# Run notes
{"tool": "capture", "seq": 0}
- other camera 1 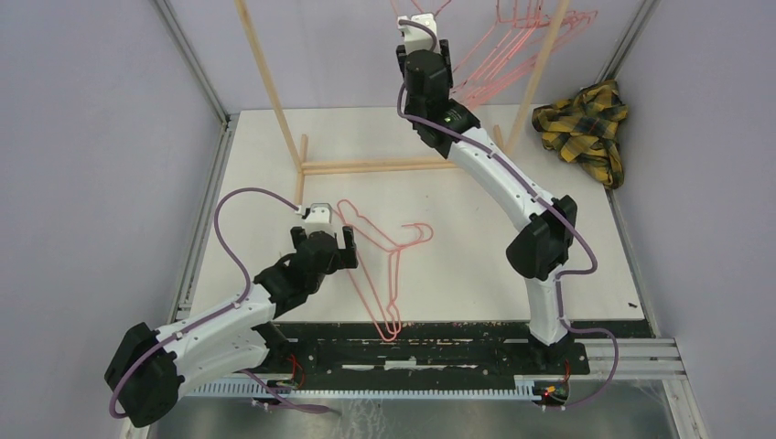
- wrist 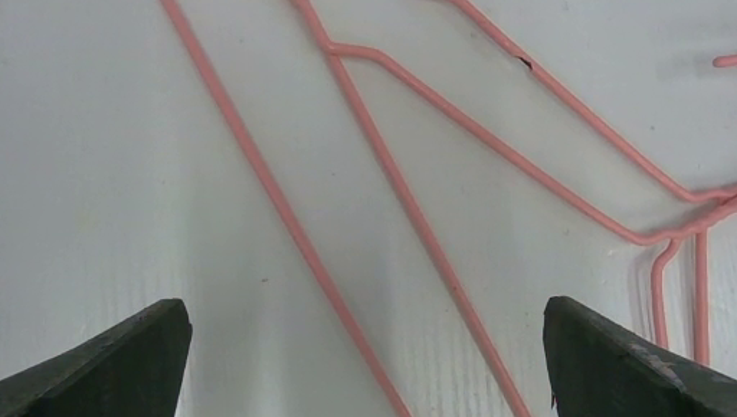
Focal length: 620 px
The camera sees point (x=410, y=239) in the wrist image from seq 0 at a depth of 236 mm.
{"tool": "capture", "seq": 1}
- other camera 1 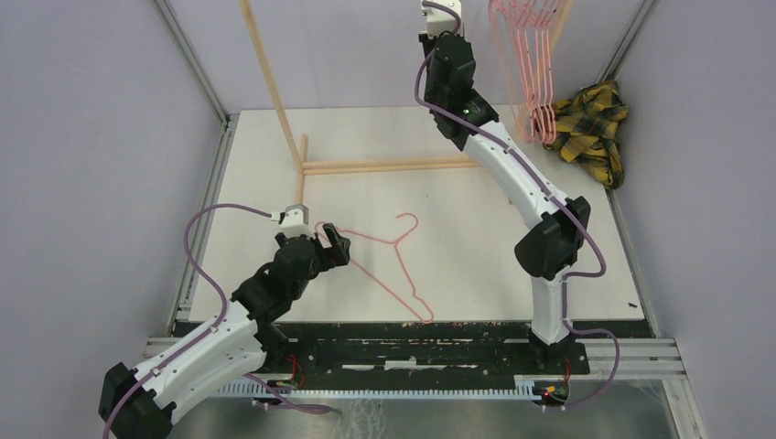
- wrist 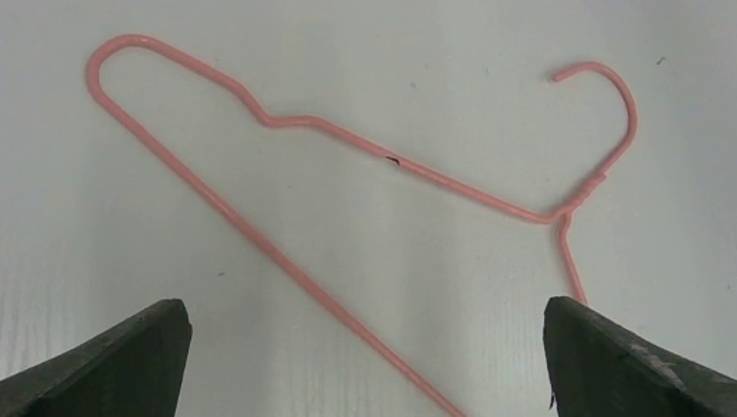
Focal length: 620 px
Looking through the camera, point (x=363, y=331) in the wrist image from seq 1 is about 261 mm away.
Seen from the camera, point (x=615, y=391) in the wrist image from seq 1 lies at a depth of 105 mm.
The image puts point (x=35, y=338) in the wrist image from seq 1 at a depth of 220 mm.
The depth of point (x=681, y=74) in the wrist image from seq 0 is 265 mm.
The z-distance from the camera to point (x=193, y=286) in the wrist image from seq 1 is 243 mm.
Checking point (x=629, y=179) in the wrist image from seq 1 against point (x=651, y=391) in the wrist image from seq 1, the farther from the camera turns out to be point (x=629, y=179) in the wrist image from seq 1.
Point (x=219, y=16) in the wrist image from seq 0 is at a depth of 243 mm.
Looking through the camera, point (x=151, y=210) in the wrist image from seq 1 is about 245 mm away.
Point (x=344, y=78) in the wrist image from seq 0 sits 243 mm from the camera.
